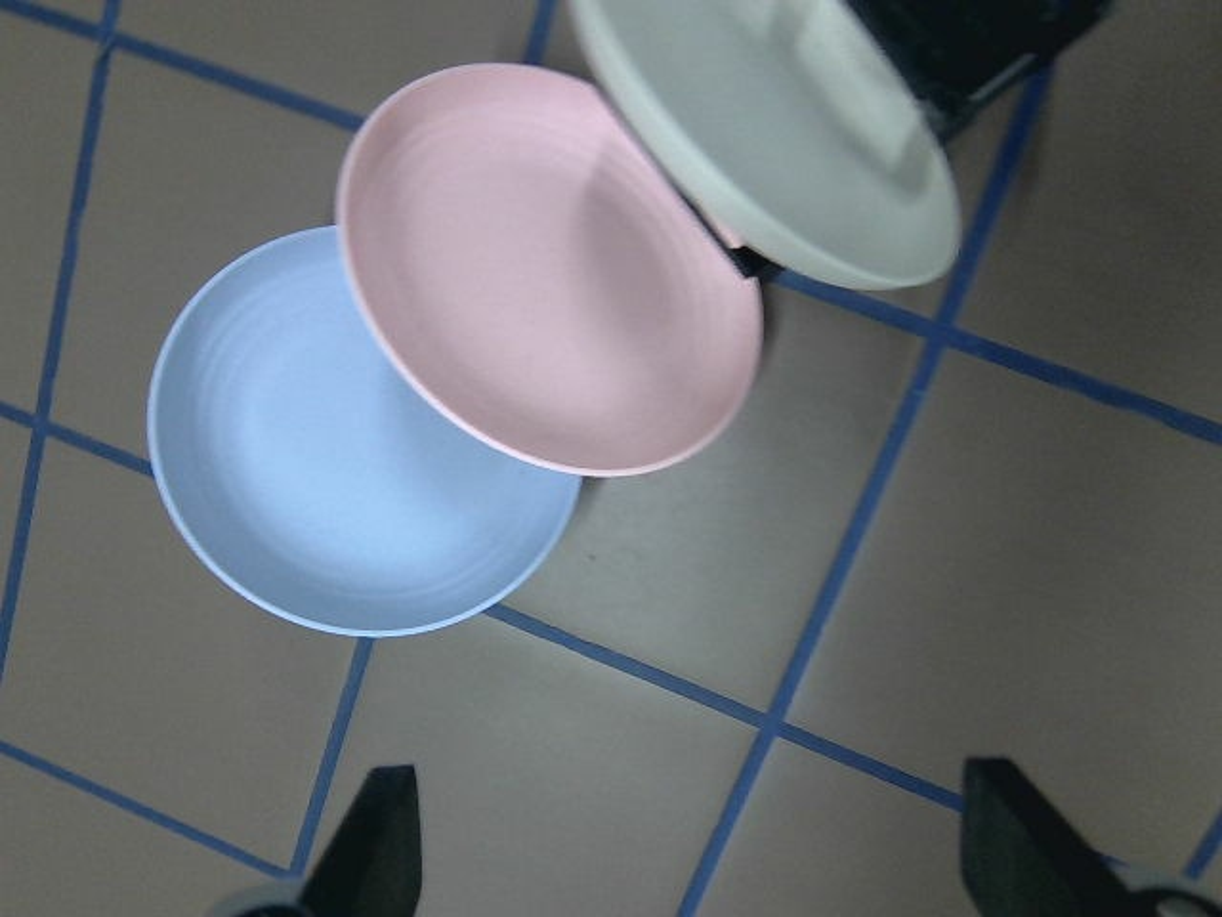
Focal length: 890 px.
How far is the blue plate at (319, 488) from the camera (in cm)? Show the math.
Real size ≈ 20.3 cm
Opposite edges: (185, 309), (481, 610)
Size in pixels = √((481 − 185)² + (610 − 309)²) = 422 px
Depth = focal length × real size ÷ size in pixels = 890 × 20.3 ÷ 422 = 42.8 cm
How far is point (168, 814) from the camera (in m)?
0.583
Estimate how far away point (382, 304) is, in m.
0.374
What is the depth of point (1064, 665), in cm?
47.7
